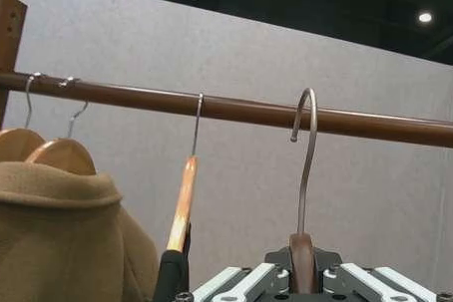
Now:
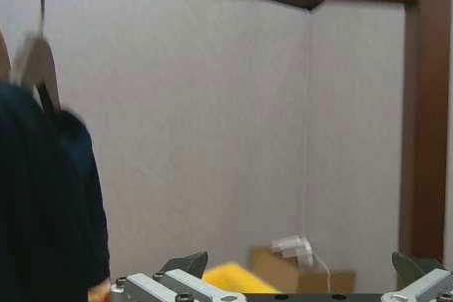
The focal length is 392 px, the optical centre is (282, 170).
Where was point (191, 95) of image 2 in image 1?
[326, 148]
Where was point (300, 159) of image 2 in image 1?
[435, 224]
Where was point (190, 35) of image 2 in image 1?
[331, 90]
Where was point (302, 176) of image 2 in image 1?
[436, 242]
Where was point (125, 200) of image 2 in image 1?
[254, 246]
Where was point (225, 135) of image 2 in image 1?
[356, 190]
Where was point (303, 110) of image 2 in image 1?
[443, 170]
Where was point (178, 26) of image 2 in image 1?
[321, 82]
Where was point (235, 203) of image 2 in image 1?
[360, 263]
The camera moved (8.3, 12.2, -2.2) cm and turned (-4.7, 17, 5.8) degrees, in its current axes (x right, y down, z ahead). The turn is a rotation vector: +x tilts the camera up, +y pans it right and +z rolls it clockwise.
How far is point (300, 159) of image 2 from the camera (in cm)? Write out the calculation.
Match in image 1: (435, 224)
Lens distortion: small
With the camera's turn undone = (435, 224) rotated by (4.7, -17, -5.8) degrees = (314, 180)
Disparity in y = 180 − 159 = 21 px
Pixels from centre = 180 − 170 = 10 px
Depth = (focal length × move down − pixels from centre × move ahead) ÷ disparity = (392 × 12.2 − 10 × (-2.2)) ÷ 21 = (4782.4 − (-22)) ÷ 21 = 4804.4 ÷ 21 = 228.8 cm
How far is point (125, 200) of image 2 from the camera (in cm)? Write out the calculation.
Match in image 1: (254, 246)
Lens distortion: small
With the camera's turn undone = (254, 246) rotated by (4.7, -17, -5.8) degrees = (139, 225)
Disparity in y = 225 − 200 = 25 px
Pixels from centre = 225 − 170 = 55 px
Depth = (focal length × move down − pixels from centre × move ahead) ÷ disparity = (392 × 12.2 − 55 × (-2.2)) ÷ 25 = (4782.4 − (-121)) ÷ 25 = 4903.4 ÷ 25 = 196.1 cm
